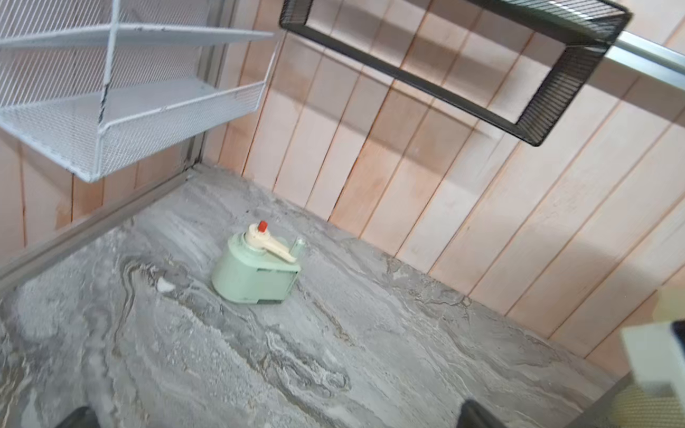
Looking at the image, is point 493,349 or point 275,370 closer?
point 275,370

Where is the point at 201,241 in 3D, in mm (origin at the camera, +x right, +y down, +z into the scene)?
(-188, 35, 442)

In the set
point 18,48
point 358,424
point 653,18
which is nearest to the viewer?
point 18,48

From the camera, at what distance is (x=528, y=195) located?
616mm

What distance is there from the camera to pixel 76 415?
0.074 metres

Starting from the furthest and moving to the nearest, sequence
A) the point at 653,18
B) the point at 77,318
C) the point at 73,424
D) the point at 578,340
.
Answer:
the point at 578,340 > the point at 653,18 > the point at 77,318 > the point at 73,424

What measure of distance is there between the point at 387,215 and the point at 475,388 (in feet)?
0.922

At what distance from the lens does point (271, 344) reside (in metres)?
0.368

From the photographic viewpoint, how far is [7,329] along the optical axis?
0.254 m

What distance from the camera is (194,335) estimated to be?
13.11 inches

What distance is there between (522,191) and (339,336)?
1.242ft

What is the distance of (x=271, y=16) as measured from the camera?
545 mm

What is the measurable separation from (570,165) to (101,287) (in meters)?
0.644

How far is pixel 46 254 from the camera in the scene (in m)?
0.325

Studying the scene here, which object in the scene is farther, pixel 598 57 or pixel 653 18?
pixel 653 18

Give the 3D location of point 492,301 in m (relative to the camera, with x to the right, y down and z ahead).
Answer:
(0.259, 0.148, 0.692)

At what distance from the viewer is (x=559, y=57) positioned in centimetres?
47.3

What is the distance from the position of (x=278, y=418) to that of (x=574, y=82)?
0.434 m

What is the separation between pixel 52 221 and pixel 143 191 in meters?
0.132

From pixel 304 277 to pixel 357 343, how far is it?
10.6 cm

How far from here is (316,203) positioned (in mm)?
653

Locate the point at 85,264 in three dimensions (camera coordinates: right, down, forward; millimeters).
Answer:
(-274, 51, 335)
